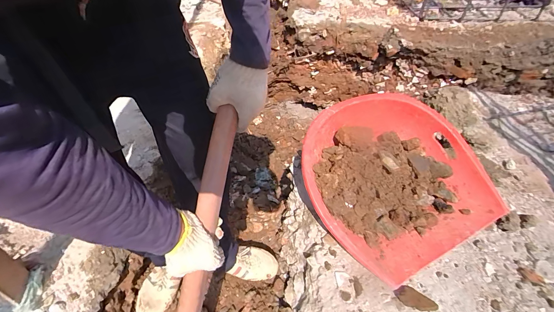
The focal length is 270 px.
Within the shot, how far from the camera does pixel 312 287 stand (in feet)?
1.978

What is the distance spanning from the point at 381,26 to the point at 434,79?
20.06 inches

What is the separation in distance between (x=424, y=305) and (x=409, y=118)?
1.608ft

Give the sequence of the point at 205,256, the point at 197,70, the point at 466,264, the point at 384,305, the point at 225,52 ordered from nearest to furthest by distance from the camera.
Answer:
1. the point at 205,256
2. the point at 197,70
3. the point at 384,305
4. the point at 466,264
5. the point at 225,52

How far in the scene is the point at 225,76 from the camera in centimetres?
38.4

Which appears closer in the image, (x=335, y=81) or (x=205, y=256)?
(x=205, y=256)

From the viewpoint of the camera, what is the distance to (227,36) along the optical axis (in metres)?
1.753

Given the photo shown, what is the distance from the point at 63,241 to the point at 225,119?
1.905 feet

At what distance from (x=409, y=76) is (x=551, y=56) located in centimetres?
114.9

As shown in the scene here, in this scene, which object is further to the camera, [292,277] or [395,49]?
[395,49]

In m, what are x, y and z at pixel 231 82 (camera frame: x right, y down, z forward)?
(-0.065, -0.103, 0.383)

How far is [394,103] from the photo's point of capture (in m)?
0.790

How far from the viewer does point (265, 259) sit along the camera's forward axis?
2.542 feet

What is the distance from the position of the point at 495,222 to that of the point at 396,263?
1.072 feet

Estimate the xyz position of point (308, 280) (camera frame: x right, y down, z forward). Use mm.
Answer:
(72, 289, 627)

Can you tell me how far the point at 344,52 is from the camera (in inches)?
76.16

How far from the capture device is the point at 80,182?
0.250 m

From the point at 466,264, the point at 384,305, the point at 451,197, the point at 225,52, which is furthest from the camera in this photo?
the point at 225,52

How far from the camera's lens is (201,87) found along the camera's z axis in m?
0.471

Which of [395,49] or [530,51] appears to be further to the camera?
[530,51]

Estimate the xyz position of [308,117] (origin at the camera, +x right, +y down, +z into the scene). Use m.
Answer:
(0.286, -0.349, 2.429)

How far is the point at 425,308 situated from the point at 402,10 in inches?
86.01

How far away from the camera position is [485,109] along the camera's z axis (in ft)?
3.693
